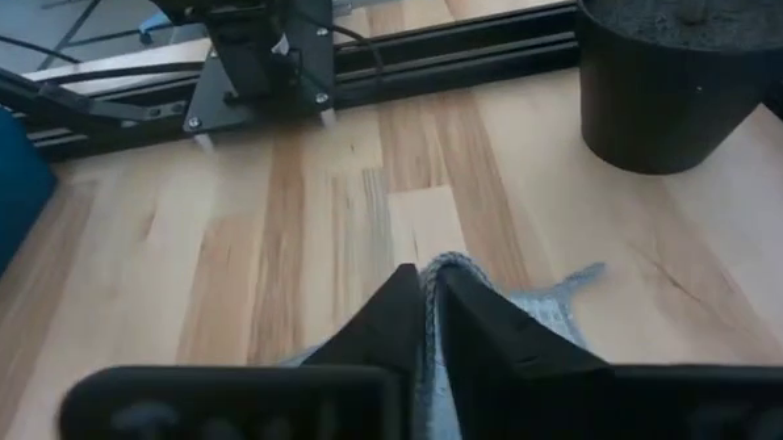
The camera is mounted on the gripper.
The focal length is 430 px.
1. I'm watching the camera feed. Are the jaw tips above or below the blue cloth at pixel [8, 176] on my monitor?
below
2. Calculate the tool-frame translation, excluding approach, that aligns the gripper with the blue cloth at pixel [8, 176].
left by 0.287 m, then down by 0.033 m
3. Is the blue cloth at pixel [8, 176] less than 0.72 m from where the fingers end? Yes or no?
yes
